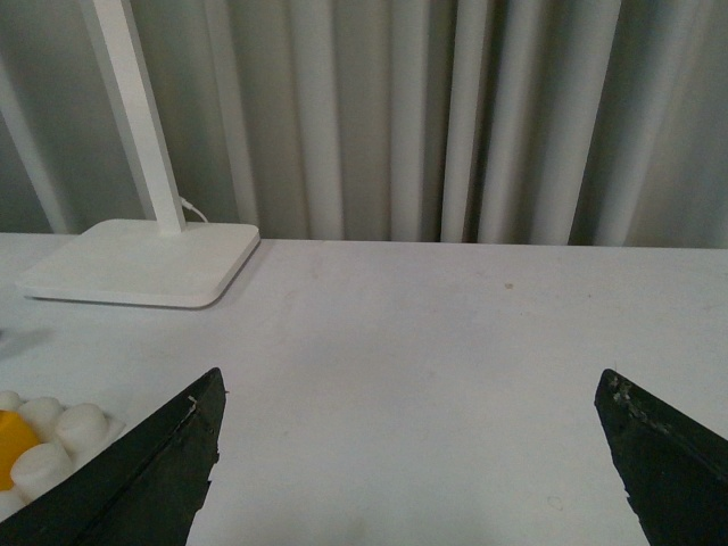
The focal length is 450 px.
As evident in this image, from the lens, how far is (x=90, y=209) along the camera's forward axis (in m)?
0.612

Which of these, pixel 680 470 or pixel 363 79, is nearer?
pixel 680 470

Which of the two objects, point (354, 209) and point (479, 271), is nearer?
point (479, 271)

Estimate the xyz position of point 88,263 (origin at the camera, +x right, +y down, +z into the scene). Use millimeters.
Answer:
(-285, -16, 463)

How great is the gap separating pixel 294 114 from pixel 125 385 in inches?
13.49

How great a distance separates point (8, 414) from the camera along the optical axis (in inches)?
10.25

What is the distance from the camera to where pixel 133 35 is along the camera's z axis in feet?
1.376

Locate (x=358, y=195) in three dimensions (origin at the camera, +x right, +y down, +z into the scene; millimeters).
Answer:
(-7, -104, 566)

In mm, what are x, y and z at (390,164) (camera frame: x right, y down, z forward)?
(31, -136, 540)

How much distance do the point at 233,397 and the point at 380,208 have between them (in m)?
0.321

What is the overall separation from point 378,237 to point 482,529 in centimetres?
40.1

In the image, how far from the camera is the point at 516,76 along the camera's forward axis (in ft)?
1.463

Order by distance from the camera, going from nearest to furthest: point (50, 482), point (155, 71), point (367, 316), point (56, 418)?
point (50, 482) < point (56, 418) < point (367, 316) < point (155, 71)

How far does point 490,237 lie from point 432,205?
0.079 m

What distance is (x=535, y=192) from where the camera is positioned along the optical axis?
0.520m

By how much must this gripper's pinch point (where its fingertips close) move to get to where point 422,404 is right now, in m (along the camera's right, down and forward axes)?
(0.033, 0.065, 0.215)

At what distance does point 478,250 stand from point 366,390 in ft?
0.830

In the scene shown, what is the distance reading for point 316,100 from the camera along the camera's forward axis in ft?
1.619

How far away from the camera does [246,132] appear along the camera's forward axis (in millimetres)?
524

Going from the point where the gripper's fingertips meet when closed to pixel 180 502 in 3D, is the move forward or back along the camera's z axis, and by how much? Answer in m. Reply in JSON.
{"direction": "back", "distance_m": 0.020}

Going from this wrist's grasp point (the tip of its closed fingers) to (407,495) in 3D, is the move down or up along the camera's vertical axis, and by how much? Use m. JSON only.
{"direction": "down", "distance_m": 0.101}

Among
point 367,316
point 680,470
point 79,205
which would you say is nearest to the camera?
point 680,470

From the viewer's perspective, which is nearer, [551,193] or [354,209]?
[551,193]

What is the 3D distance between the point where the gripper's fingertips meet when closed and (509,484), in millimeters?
201

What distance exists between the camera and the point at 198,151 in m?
0.567

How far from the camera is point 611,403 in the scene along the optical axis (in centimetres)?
9.3

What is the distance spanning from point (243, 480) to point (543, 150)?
1.439 feet
